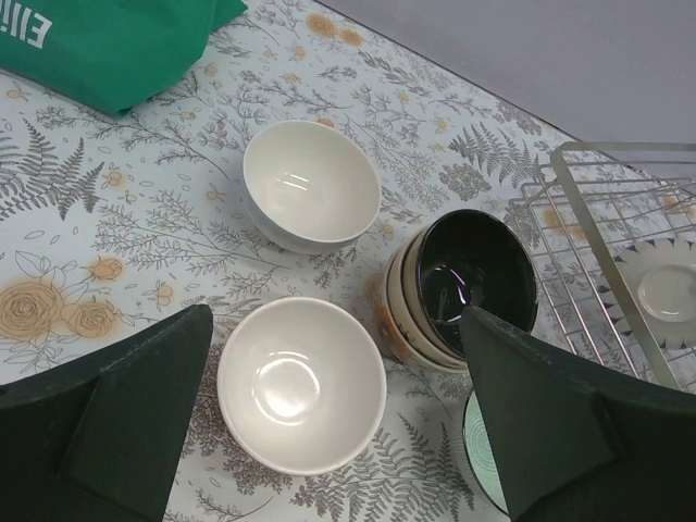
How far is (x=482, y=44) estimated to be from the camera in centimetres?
58.2

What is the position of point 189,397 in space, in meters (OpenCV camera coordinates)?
(-0.046, 0.040, 0.130)

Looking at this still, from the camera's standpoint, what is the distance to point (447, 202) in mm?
483

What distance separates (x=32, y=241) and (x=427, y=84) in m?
0.481

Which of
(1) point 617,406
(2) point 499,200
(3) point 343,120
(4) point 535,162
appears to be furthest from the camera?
(4) point 535,162

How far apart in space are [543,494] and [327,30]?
1.836 feet

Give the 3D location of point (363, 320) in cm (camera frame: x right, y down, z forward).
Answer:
(2.2, 4.9, 38.2)

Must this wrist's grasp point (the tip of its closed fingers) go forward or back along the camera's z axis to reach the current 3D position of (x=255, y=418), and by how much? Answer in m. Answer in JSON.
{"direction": "forward", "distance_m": 0.145}

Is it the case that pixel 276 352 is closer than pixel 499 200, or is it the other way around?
pixel 276 352

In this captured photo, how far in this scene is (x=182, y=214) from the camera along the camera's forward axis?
1.176 ft

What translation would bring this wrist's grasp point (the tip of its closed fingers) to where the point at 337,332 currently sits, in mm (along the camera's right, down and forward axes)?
(0, 32, 171)

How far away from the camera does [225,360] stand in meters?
0.271

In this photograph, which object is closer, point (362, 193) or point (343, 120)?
point (362, 193)

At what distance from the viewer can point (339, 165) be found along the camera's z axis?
0.385 m

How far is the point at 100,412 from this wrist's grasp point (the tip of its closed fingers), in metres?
0.082

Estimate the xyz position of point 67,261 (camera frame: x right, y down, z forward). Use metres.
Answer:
(-0.199, -0.003, 0.310)

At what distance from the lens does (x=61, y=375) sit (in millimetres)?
85

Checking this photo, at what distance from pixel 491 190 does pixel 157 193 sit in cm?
37.7

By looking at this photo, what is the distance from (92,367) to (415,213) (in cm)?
40.0

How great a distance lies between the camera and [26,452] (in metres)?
0.063

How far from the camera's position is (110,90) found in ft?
1.153

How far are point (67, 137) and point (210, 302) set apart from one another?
0.600 feet

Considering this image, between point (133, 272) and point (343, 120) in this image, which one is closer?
point (133, 272)

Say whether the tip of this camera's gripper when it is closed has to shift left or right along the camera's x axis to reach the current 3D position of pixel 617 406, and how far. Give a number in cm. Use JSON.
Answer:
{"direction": "right", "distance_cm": 4.5}

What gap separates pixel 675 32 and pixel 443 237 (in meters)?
0.474

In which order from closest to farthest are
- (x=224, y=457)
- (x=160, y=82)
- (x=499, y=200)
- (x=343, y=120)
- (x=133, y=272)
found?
(x=224, y=457) < (x=133, y=272) < (x=160, y=82) < (x=343, y=120) < (x=499, y=200)

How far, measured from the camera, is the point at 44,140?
1.116 ft
